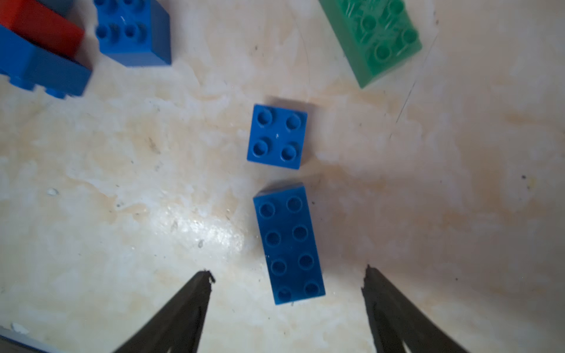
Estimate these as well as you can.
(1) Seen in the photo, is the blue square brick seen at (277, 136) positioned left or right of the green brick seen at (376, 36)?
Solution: left
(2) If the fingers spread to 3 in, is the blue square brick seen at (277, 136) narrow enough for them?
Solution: yes
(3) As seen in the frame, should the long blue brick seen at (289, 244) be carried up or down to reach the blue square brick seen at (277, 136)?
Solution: up
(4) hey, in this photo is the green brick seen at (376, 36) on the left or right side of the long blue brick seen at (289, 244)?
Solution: right
